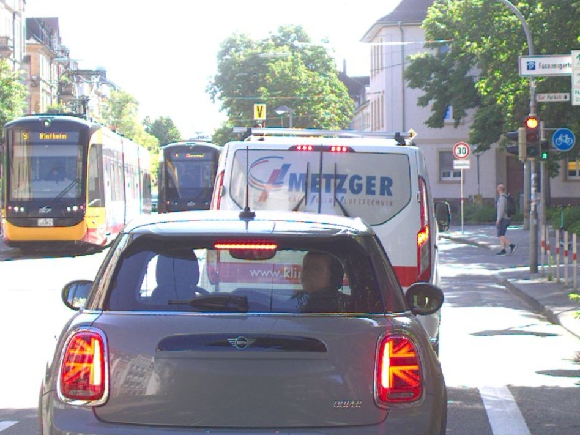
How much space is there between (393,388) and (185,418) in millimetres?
841

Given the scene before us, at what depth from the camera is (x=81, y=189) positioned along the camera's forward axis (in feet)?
169

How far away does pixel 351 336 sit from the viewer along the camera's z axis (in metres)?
8.42

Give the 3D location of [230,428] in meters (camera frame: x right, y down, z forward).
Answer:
(-0.24, 0.83, 8.32)

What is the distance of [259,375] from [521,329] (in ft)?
56.5

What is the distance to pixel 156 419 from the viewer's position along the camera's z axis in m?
8.35

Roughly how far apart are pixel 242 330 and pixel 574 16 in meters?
51.1

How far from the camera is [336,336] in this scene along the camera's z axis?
27.6 ft

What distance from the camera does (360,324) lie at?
8394mm

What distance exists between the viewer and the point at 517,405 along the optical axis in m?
15.8

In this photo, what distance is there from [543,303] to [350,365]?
23220mm

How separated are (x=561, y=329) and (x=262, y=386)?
1758cm

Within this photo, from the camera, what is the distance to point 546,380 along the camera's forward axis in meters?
18.1

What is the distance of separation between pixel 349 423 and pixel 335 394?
0.13 meters

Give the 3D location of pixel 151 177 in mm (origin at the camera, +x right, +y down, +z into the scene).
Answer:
(-4415, -1285, 66797)

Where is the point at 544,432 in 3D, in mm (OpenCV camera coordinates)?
(1693, 1420, 13922)

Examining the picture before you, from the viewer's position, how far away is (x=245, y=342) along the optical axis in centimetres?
836

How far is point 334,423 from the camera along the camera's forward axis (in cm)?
831
